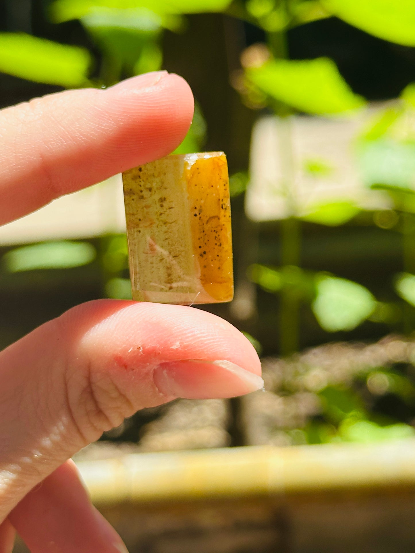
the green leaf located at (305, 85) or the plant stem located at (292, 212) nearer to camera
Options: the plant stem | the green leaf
the green leaf
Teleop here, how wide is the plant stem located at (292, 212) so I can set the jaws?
0.7 cm
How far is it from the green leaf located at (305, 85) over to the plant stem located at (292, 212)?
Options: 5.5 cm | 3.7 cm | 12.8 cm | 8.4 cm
12.8 cm
